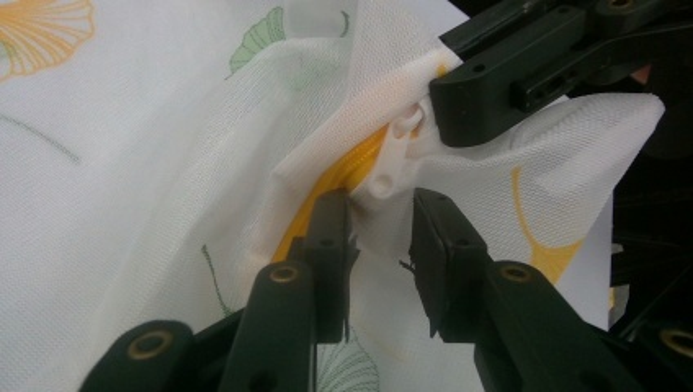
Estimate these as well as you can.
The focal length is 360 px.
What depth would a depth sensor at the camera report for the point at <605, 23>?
11.0 cm
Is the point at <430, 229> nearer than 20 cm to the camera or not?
Yes
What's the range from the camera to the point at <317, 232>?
8.1 cm
